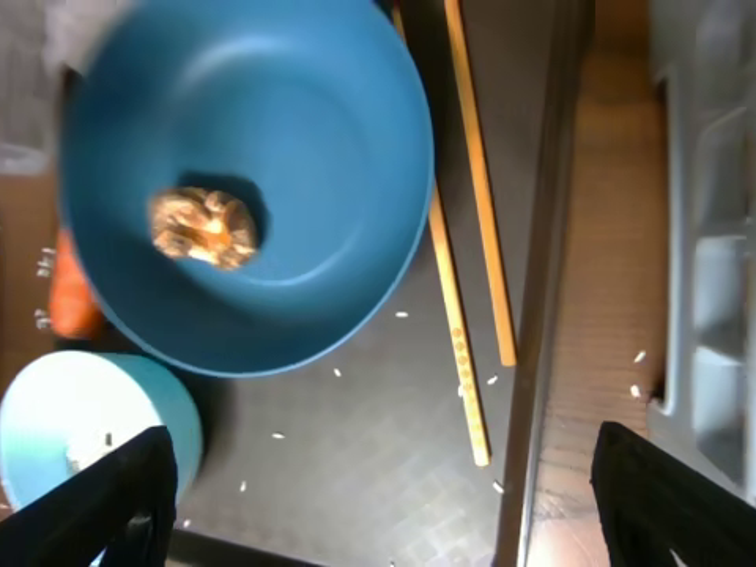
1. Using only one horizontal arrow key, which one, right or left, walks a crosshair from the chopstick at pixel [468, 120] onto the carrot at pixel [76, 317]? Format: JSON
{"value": "left"}
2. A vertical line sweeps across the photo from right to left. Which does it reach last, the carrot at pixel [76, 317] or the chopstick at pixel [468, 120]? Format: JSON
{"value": "the carrot"}
